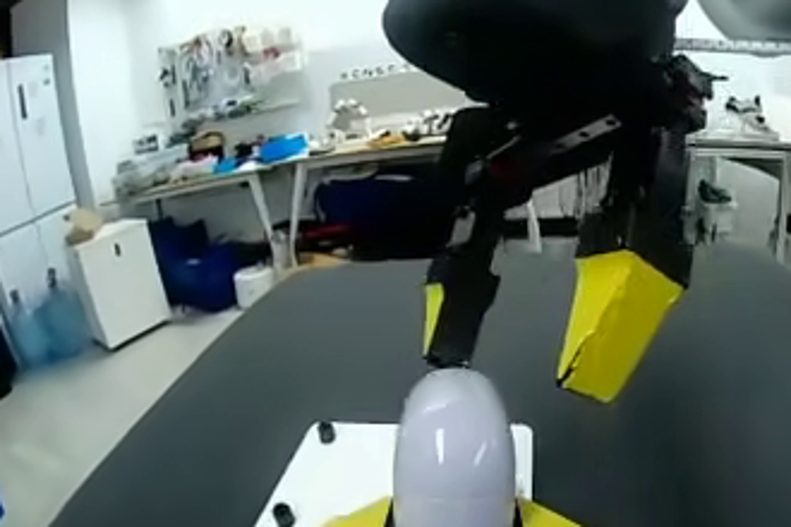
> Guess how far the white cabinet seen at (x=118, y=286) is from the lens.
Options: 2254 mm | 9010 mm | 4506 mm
2254 mm
